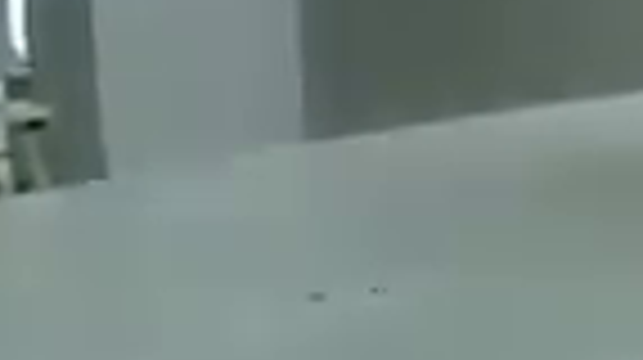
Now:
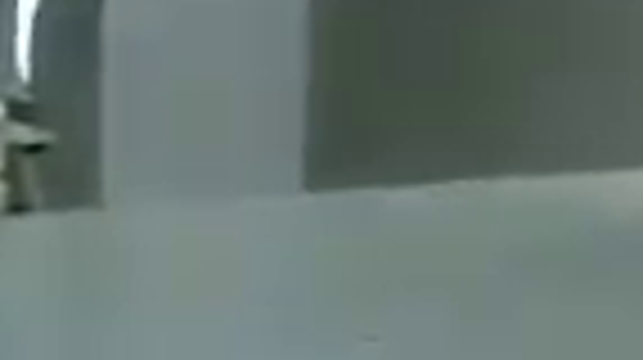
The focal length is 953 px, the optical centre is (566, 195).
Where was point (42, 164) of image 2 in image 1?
[43, 139]
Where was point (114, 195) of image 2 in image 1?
[117, 165]
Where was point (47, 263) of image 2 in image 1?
[46, 243]
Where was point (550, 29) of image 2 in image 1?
out of view
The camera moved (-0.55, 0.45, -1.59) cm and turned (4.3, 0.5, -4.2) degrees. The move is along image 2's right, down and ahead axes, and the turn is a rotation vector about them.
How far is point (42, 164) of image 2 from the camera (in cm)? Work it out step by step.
In image 1: (43, 139)
Lens distortion: too large to triangulate
Depth ≈ 286.9 cm
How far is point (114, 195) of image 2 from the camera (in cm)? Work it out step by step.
In image 1: (117, 165)
Lens distortion: too large to triangulate
Depth ≈ 266.4 cm
